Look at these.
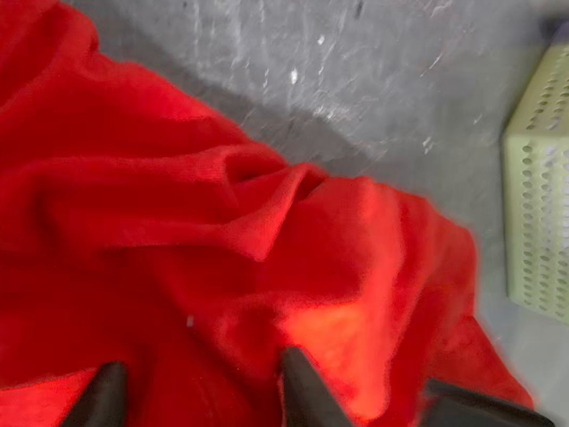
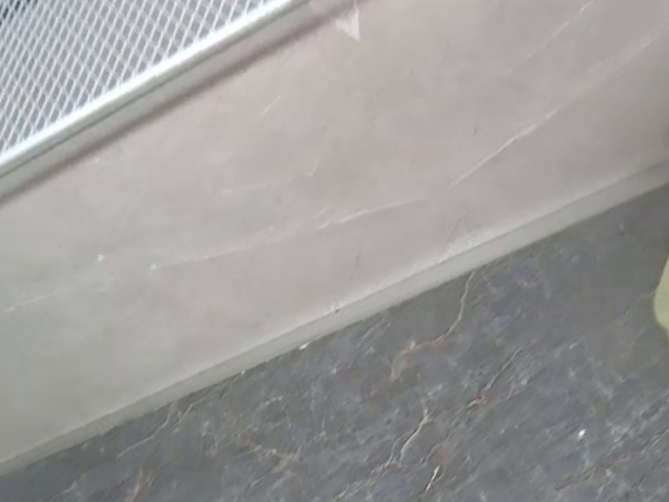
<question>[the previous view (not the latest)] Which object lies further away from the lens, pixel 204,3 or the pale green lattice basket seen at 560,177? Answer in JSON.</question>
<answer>{"answer": "pale green lattice basket seen at 560,177"}</answer>
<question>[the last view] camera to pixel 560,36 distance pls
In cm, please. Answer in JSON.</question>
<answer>{"answer_cm": 40.8}</answer>
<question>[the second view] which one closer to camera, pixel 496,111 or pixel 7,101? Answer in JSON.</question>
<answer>{"answer": "pixel 7,101"}</answer>
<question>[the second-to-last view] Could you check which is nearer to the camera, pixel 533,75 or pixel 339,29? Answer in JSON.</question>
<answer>{"answer": "pixel 339,29"}</answer>
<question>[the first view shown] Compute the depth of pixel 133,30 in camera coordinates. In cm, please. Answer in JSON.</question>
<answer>{"answer_cm": 11.0}</answer>
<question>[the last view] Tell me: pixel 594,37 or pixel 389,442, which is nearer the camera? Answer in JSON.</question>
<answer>{"answer": "pixel 594,37"}</answer>
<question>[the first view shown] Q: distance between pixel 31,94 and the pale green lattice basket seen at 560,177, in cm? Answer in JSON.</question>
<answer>{"answer_cm": 51.4}</answer>
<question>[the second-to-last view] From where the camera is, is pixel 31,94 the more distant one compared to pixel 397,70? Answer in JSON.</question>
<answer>{"answer": false}</answer>
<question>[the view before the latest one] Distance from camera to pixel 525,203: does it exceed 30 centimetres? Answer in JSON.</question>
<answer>{"answer": true}</answer>
